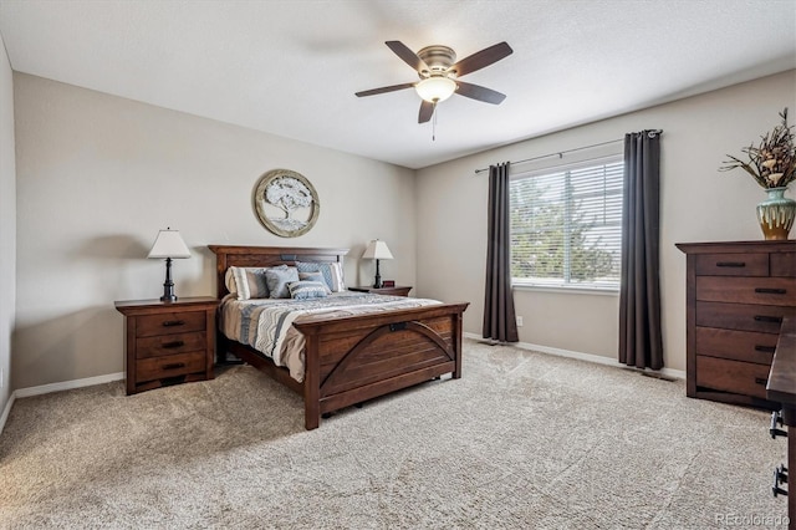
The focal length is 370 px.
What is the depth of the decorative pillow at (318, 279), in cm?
411.7
